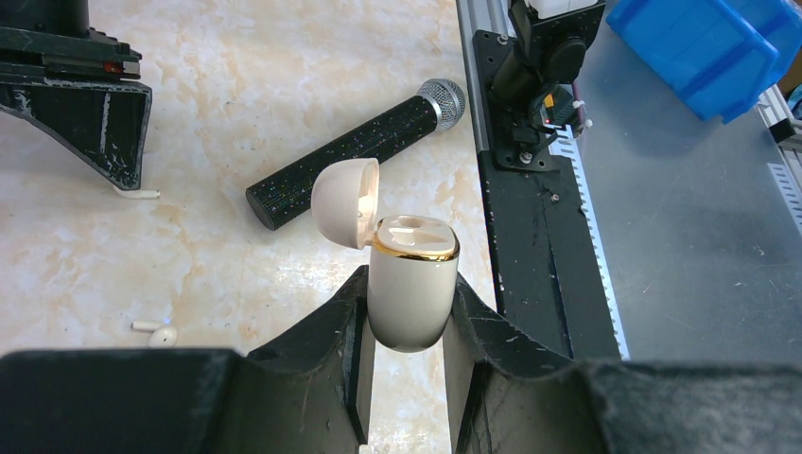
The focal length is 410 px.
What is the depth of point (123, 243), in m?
0.296
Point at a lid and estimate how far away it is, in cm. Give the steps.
Location: (346, 183)
Opposite edges: (341, 244), (347, 160)
Apparent span = sqrt((347 - 341)^2 + (244 - 160)^2) = 84 px
True span ≈ 2.6 cm
Distance from the camera = focal length * true span / apparent span = 410 * 2.6 / 84 = 12.7 cm
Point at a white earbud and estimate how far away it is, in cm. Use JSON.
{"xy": [165, 333], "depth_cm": 27.2}
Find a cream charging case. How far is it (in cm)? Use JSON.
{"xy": [413, 243], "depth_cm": 9.8}
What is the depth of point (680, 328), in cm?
42.0
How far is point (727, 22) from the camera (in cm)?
50.2
